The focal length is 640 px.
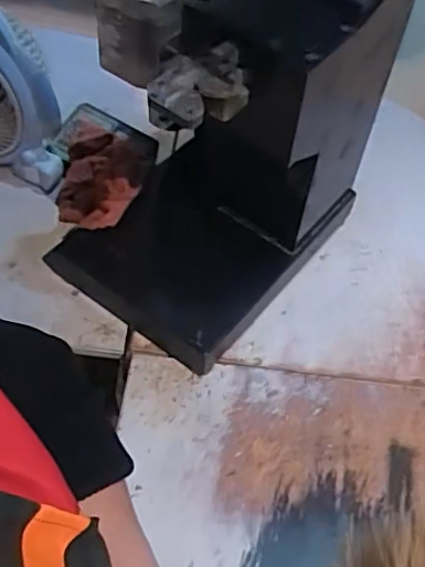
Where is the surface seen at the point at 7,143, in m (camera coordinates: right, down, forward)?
(-0.283, -0.192, 0.937)

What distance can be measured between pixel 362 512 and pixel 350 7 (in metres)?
0.53

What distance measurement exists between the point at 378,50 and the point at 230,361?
40.3cm

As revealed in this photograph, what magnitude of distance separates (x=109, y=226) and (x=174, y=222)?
91mm

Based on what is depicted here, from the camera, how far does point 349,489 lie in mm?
729

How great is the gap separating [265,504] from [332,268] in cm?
37.1

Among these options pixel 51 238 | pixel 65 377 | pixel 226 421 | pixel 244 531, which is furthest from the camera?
pixel 51 238

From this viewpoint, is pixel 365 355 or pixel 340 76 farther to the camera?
pixel 365 355

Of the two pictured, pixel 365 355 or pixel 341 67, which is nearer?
pixel 341 67

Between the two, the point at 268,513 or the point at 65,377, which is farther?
the point at 268,513

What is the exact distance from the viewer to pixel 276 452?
75.3 cm

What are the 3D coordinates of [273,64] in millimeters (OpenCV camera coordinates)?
(55, -194, 585)

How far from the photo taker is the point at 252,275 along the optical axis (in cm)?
83.7

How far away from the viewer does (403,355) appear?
0.84 m

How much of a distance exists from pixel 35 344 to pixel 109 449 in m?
0.10

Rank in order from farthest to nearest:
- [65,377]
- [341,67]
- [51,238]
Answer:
[51,238] → [341,67] → [65,377]

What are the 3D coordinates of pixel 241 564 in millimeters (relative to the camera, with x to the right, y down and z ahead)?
(32, 308, 684)

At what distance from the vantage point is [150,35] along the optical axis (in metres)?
0.62

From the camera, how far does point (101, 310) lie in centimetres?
85.8

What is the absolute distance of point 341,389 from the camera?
810mm

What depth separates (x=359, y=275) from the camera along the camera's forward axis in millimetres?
930

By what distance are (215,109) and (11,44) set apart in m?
0.35

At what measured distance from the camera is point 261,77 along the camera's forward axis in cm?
61.2
